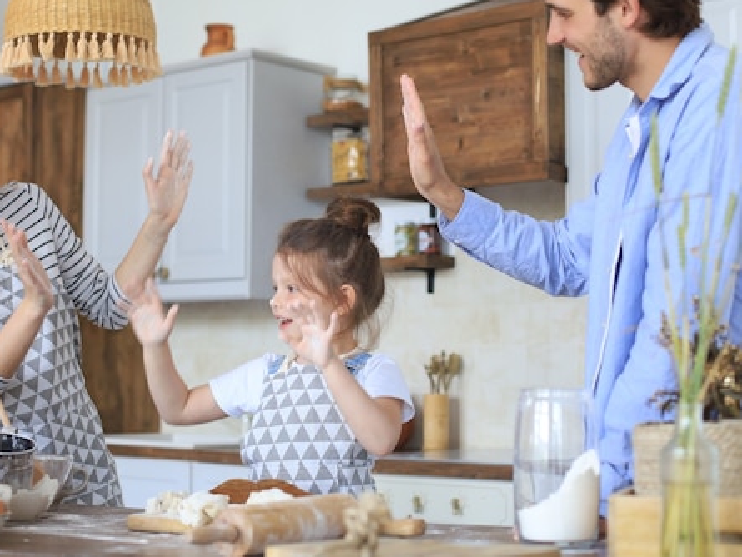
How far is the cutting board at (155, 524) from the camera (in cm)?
186.3
